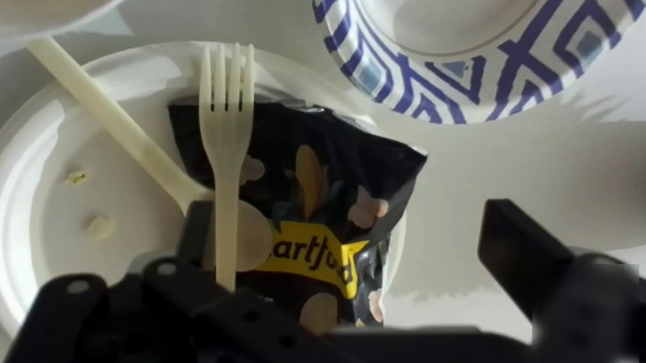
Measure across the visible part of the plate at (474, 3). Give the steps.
Actual size: about 14.1 cm
Opposite edges: (315, 17), (639, 17)
Size in pixels = 639 - 315 = 324 px
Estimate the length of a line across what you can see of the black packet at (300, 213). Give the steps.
Actual size: about 7.3 cm
Opposite edges: (241, 197), (390, 238)
Size in pixels = sqrt((390 - 241)^2 + (238 - 197)^2) = 155 px
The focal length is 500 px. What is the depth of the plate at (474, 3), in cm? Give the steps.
Depth = focal length * actual size / size in pixels = 500 * 14.1 / 324 = 21.8 cm
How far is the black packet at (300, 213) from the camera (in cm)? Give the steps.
Depth = focal length * actual size / size in pixels = 500 * 7.3 / 155 = 23.5 cm
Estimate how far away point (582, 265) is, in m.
0.115
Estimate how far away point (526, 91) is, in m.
0.230
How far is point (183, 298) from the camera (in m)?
0.104
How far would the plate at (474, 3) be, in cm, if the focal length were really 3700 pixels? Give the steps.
Depth = focal length * actual size / size in pixels = 3700 * 14.1 / 324 = 161.0 cm
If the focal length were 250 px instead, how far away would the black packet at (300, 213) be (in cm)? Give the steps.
Depth = focal length * actual size / size in pixels = 250 * 7.3 / 155 = 11.8 cm
